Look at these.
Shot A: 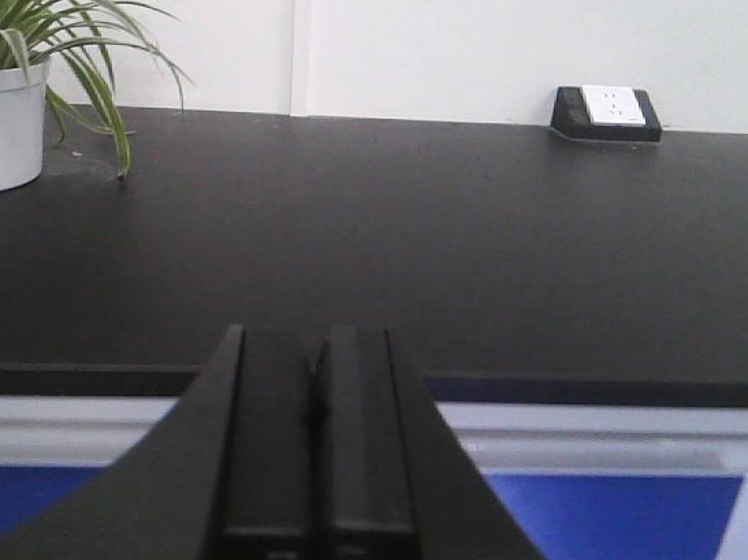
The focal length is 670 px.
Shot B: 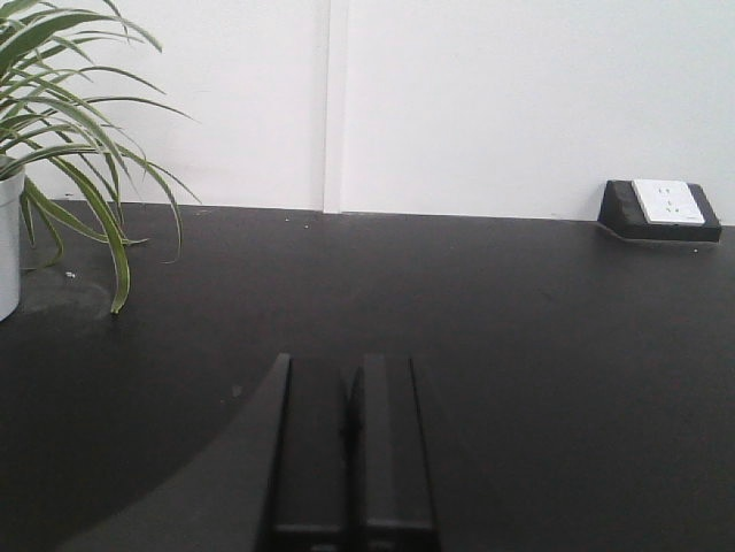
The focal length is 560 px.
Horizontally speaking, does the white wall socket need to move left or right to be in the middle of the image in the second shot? Left
